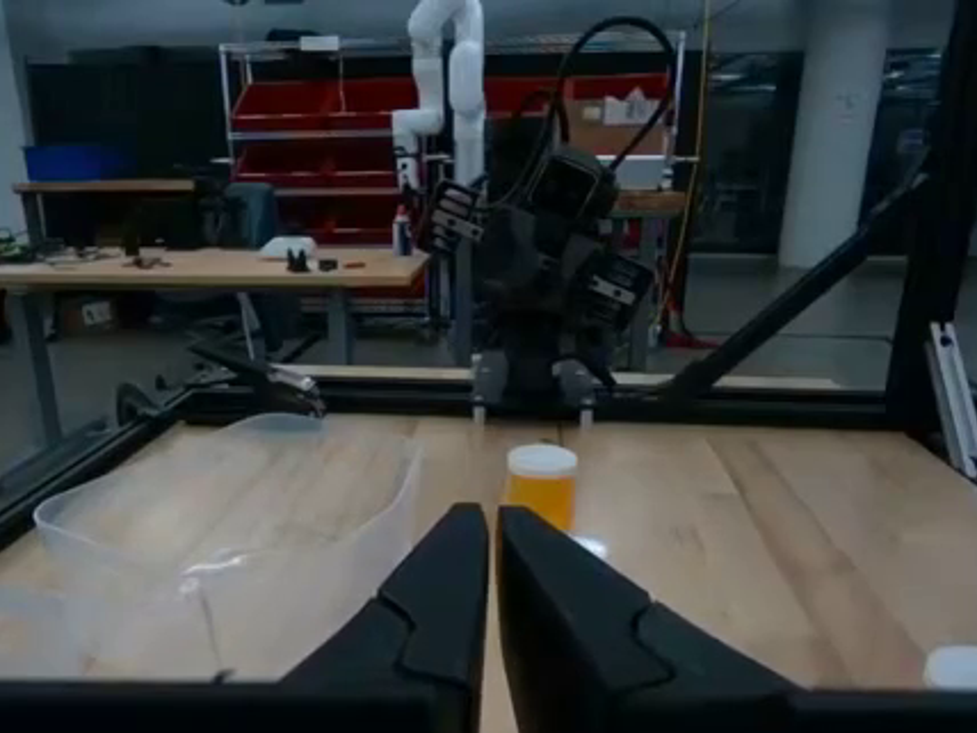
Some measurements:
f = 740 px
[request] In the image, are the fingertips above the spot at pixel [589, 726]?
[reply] yes
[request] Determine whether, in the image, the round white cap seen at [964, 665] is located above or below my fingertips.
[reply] below
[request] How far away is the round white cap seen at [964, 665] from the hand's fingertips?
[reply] 0.269 m
